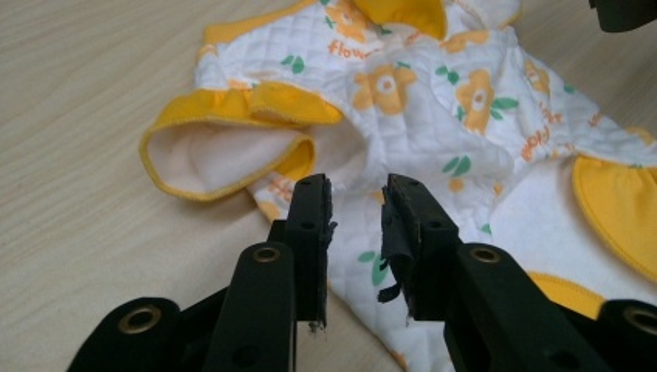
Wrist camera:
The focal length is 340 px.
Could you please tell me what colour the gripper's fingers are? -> The gripper's fingers are black.
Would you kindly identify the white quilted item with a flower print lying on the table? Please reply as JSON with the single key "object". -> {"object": "garment"}
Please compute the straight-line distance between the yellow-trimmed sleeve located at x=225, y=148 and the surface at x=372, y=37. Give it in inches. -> 4.2 inches
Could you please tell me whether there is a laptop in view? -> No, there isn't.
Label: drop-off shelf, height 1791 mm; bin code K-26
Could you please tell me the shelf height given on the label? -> The shelf height on the label is 1791 mm.
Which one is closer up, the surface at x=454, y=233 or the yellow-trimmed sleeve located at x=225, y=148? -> the surface at x=454, y=233
